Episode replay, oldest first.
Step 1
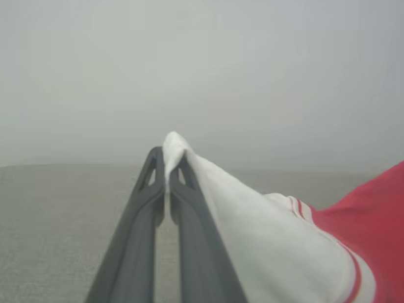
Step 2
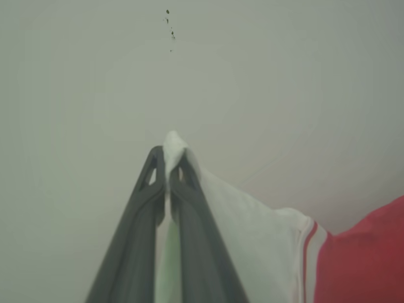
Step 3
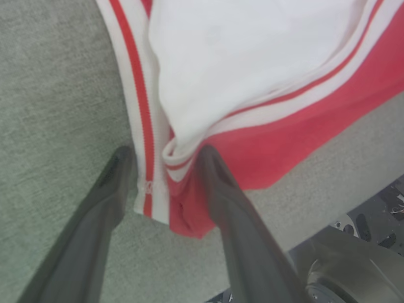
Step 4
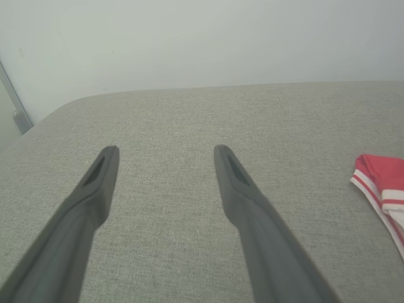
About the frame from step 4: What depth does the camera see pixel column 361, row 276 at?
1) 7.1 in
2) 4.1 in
1) 7.1 in
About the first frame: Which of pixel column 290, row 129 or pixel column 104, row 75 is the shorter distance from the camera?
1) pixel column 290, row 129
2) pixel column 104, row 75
2) pixel column 104, row 75
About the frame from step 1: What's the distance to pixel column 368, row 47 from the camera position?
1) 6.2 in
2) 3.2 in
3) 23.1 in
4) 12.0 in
3) 23.1 in
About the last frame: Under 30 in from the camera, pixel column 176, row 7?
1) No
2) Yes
2) Yes
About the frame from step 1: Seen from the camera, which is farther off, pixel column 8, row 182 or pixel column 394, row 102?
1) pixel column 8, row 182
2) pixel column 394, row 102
2) pixel column 394, row 102
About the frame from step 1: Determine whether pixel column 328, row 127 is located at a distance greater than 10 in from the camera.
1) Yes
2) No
1) Yes
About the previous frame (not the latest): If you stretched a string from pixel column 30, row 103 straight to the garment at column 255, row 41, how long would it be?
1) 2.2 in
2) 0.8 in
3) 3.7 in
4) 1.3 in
3) 3.7 in
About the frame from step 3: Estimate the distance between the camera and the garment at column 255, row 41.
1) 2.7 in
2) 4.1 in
2) 4.1 in
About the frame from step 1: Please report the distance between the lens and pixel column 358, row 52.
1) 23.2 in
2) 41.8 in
1) 23.2 in
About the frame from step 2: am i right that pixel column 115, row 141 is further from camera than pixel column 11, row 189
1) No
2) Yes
2) Yes
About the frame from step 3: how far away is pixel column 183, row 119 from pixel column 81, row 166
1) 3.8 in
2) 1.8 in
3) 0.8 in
2) 1.8 in
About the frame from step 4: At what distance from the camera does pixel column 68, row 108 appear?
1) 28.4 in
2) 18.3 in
2) 18.3 in
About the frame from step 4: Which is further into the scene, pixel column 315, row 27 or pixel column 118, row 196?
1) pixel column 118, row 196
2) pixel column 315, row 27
2) pixel column 315, row 27
